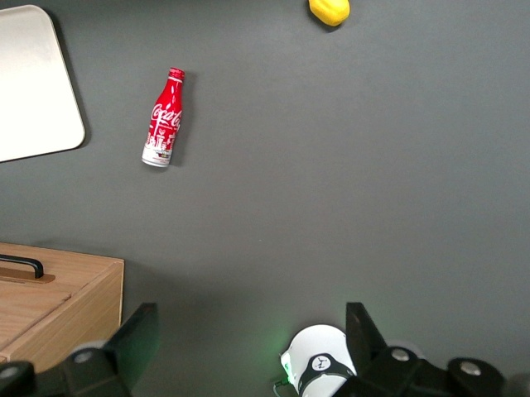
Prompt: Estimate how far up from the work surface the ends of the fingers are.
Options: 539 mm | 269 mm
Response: 539 mm

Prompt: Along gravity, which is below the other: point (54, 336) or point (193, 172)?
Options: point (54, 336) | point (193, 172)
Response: point (193, 172)

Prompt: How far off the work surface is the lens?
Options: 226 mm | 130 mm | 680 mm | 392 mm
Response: 680 mm

